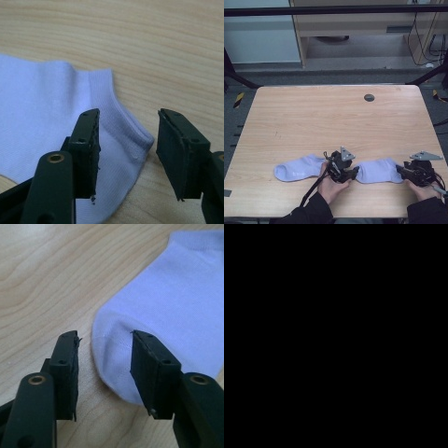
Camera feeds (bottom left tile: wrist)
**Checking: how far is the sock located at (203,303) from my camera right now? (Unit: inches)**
6.2 in

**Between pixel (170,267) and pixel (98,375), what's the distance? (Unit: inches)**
4.1 in

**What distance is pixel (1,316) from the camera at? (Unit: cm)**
12.4 cm

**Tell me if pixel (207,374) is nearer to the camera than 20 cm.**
Yes

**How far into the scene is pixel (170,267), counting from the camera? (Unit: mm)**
165 mm

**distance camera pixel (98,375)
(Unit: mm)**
120 mm

